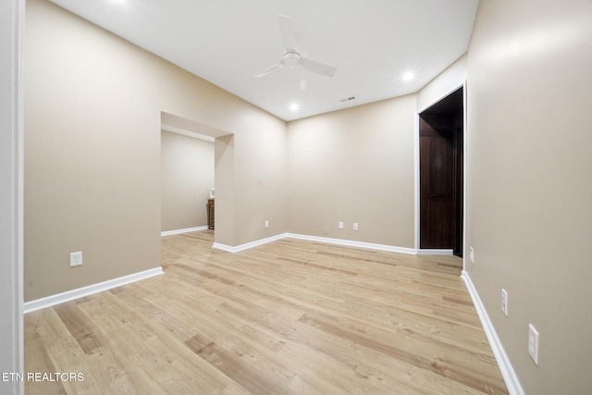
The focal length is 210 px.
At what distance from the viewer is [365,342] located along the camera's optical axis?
137 cm

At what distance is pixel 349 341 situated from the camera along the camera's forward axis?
1384mm

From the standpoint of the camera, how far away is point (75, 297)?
1.90m

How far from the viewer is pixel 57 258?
1822 mm

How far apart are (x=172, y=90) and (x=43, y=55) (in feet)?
3.38

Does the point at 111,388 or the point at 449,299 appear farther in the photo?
the point at 449,299

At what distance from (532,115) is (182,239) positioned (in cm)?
512

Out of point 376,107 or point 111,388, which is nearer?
point 111,388

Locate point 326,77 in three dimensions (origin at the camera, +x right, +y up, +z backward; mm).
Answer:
(413, 1652, -2844)

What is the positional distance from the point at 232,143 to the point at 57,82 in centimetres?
193

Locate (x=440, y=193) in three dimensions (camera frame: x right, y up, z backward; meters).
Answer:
(2.28, 0.06, -3.26)

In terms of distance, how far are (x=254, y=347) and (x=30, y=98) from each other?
102 inches

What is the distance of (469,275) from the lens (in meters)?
2.16

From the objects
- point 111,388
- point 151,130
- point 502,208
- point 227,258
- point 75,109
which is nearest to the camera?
point 111,388

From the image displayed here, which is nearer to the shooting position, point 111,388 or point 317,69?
point 111,388

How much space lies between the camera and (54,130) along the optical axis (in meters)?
1.79

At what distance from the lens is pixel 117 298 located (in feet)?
6.31

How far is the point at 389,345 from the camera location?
4.41 feet

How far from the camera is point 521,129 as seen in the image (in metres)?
1.05

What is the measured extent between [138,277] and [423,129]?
4325 millimetres

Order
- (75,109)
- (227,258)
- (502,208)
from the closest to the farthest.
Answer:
(502,208) → (75,109) → (227,258)

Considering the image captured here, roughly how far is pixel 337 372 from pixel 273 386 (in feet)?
1.16

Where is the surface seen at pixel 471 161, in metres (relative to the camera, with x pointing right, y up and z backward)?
(1.74, 0.36, -2.05)
